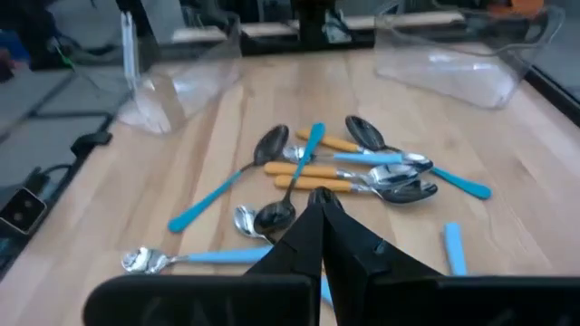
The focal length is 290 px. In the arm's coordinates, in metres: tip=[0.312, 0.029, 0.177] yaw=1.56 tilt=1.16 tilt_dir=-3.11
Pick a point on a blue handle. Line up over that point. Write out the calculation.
Blue handle: at (476, 189)
Spot straight below the gripper: below the picture
Error right in the picture: about 0.193 m
Error up in the picture: about 0.160 m
Picture right, in the arm's axes = (cos(yaw), sin(yaw)) = (cos(1.56), sin(1.56)) = (0.011, 1.000)
Picture up, in the arm's axes = (-sin(yaw), cos(yaw)) = (-1.000, 0.011)
Move = error right * picture right + error up * picture up = 0.193 * (0.011, 1.000) + 0.160 * (-1.000, 0.011) = (-0.158, 0.195) m
Target = tip + move = (0.312, 0.029) + (-0.158, 0.195) = (0.154, 0.224) m
Length of the move = sqrt((-0.158)^2 + 0.195^2) = 0.251 m
Lined up to begin with (within 0.02 m)? 0.251 >= 0.02, so no
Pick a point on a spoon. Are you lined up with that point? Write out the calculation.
Spoon: at (270, 145)
Spot straight below the gripper: below the picture
Error right in the picture: about -0.055 m
Error up in the picture: about 0.239 m
Picture right, in the arm's axes = (cos(yaw), sin(yaw)) = (cos(1.56), sin(1.56)) = (0.011, 1.000)
Picture up, in the arm's axes = (-sin(yaw), cos(yaw)) = (-1.000, 0.011)
Move = error right * picture right + error up * picture up = -0.055 * (0.011, 1.000) + 0.239 * (-1.000, 0.011) = (-0.240, -0.052) m
Target = tip + move = (0.312, 0.029) + (-0.240, -0.052) = (0.072, -0.023) m
Length of the move = sqrt((-0.240)^2 + (-0.052)^2) = 0.246 m
Lined up (within 0.02 m)? 0.246 >= 0.02, so no
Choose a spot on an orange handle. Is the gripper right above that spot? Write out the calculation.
Orange handle: at (306, 184)
Spot straight below the gripper: below the picture
Error right in the picture: about -0.008 m
Error up in the picture: about 0.177 m
Picture right, in the arm's axes = (cos(yaw), sin(yaw)) = (cos(1.56), sin(1.56)) = (0.011, 1.000)
Picture up, in the arm's axes = (-sin(yaw), cos(yaw)) = (-1.000, 0.011)
Move = error right * picture right + error up * picture up = -0.008 * (0.011, 1.000) + 0.177 * (-1.000, 0.011) = (-0.177, -0.006) m
Target = tip + move = (0.312, 0.029) + (-0.177, -0.006) = (0.135, 0.023) m
Length of the move = sqrt((-0.177)^2 + (-0.006)^2) = 0.177 m
Lined up (within 0.02 m)? 0.177 >= 0.02, so no
